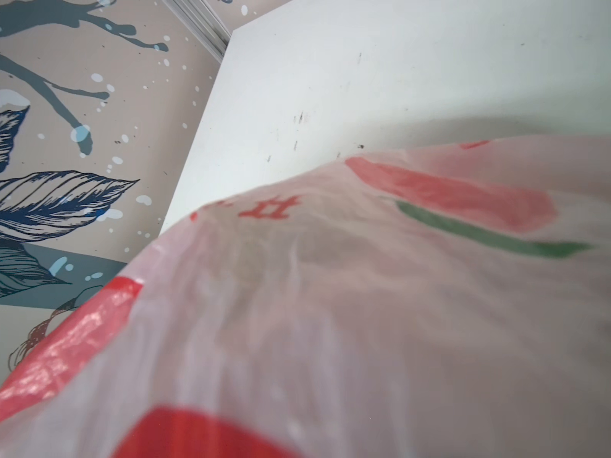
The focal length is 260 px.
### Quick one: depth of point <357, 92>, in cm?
Roughly 29.0 centimetres.

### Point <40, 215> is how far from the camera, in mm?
Roughly 340 millimetres from the viewpoint.

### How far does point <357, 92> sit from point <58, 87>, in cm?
Looks like 42.4 centimetres.

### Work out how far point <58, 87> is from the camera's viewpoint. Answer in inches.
Maybe 13.4 inches.

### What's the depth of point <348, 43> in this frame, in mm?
Approximately 319 millimetres.

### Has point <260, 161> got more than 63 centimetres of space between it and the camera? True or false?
false

